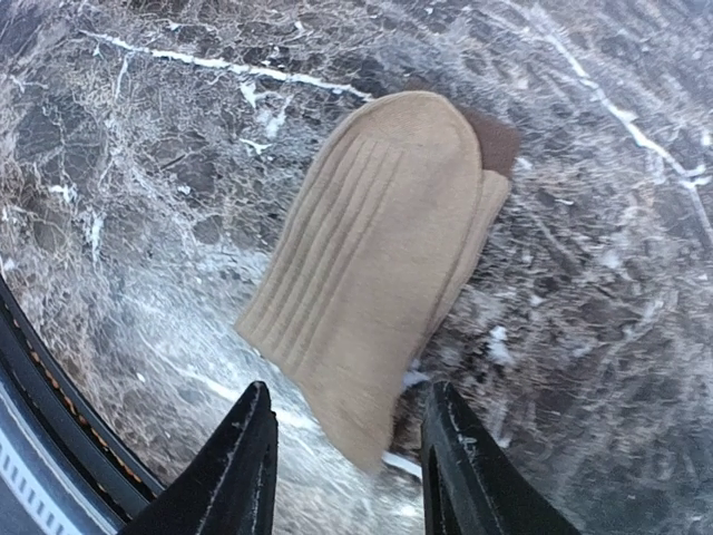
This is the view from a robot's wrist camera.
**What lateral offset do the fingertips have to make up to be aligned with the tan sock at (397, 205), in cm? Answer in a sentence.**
For the fingers to line up with the tan sock at (397, 205), the hand should shift 2.0 cm right.

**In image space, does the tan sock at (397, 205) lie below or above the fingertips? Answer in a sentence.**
In the 2D image, the tan sock at (397, 205) is above the fingertips.

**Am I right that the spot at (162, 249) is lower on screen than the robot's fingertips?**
No.

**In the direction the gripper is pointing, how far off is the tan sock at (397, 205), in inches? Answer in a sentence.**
The tan sock at (397, 205) lies ahead of the gripper tips, along the gripper axis, by 4.1 in.

